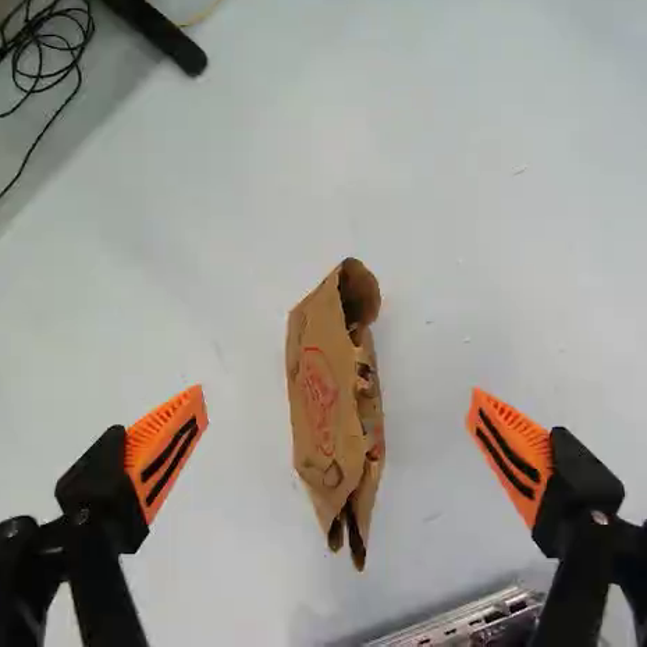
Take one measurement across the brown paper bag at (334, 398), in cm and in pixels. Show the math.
Actual span ≈ 34.8 cm
Edges: (332, 272), (338, 549)
Apparent span = √((338 - 332)² + (549 - 272)²) = 277 px
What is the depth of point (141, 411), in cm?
75.0
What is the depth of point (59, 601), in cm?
71.2
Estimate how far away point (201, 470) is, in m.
0.729
